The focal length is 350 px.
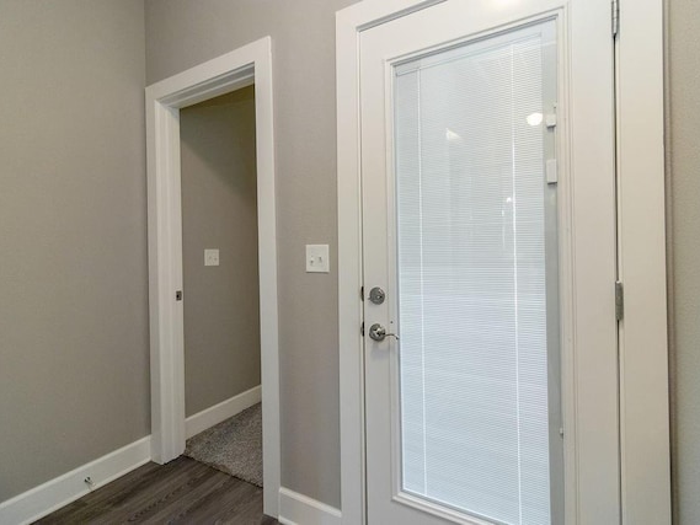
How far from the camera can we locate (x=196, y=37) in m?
1.86

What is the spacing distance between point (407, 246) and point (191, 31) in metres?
1.71

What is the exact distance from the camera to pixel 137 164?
2.10 m

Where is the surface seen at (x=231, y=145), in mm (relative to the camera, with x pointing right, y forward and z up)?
(-919, 2691, 909)

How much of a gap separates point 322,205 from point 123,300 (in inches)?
55.7

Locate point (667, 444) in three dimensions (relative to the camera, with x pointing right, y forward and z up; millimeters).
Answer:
(833, 907, -478)

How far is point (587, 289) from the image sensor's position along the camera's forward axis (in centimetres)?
100

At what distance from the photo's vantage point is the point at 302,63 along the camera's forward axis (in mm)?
1515

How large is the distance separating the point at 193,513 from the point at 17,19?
2.49m

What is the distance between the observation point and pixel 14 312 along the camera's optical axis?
1.61 metres

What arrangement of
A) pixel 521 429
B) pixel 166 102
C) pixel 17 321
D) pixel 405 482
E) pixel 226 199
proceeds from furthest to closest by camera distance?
pixel 226 199
pixel 166 102
pixel 17 321
pixel 405 482
pixel 521 429

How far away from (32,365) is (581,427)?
231 cm

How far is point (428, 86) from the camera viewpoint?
4.11 ft

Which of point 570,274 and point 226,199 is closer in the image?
point 570,274

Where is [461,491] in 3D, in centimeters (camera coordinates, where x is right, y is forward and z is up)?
(39, 121, -80)

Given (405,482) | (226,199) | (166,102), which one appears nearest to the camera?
(405,482)

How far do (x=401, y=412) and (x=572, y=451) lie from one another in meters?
0.55

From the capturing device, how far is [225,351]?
8.71 ft

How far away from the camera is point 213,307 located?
2554 millimetres

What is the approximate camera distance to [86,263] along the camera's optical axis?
6.14 ft

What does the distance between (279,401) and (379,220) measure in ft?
3.15

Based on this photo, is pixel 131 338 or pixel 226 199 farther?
pixel 226 199

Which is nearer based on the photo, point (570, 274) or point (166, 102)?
point (570, 274)
